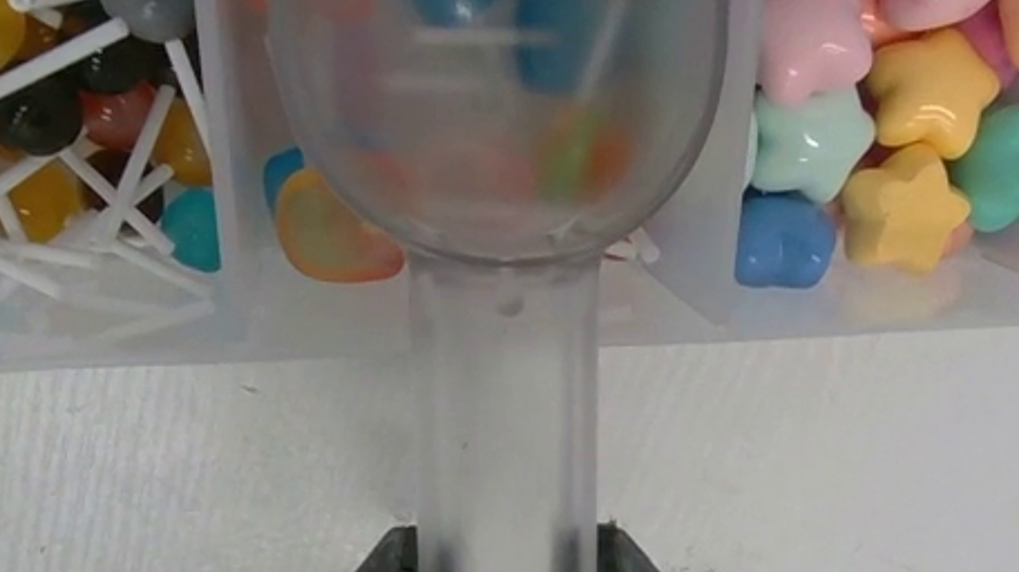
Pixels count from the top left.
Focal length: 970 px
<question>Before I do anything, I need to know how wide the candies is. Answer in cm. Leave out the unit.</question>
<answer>2.2</answer>
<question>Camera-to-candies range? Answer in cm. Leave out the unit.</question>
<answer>17.0</answer>
